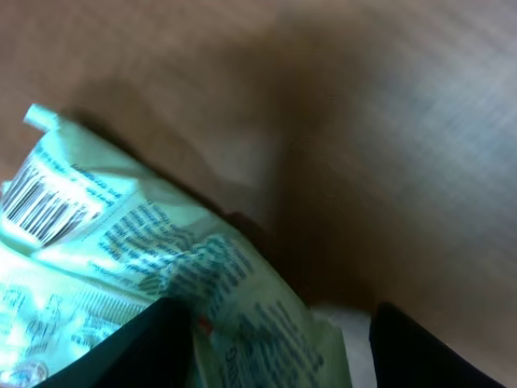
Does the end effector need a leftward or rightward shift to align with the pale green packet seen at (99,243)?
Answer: left
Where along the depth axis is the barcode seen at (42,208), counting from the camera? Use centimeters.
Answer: 9.4 centimeters
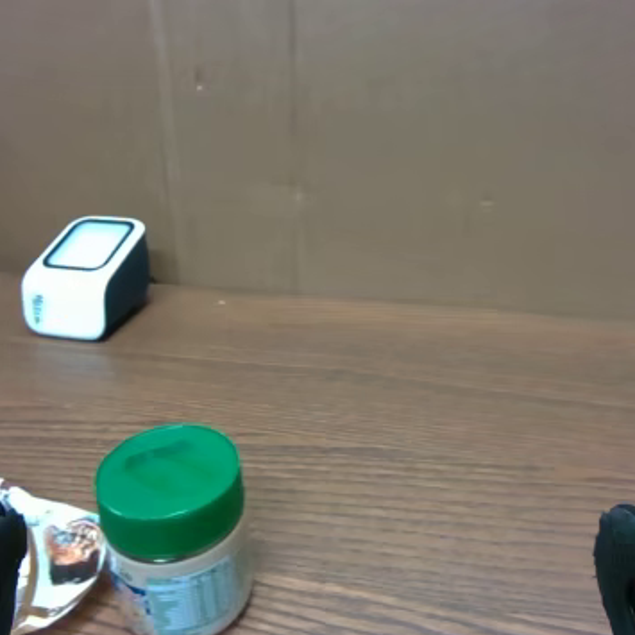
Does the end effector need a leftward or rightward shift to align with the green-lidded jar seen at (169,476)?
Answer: left
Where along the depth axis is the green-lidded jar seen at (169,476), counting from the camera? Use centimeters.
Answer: 26.0 centimeters
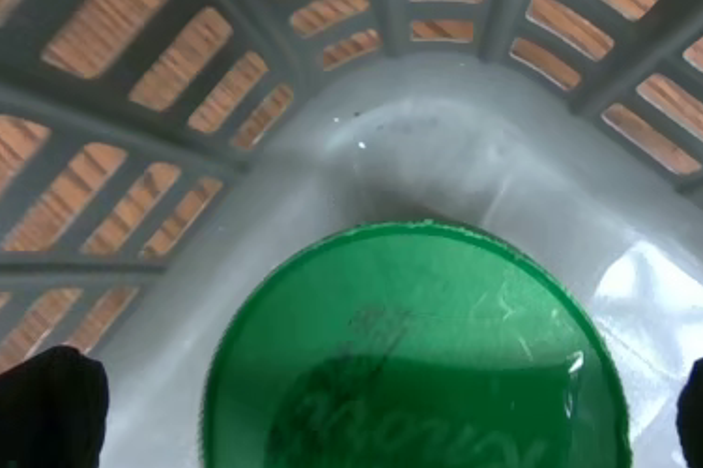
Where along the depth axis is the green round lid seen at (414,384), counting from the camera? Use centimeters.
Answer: 8.9 centimeters
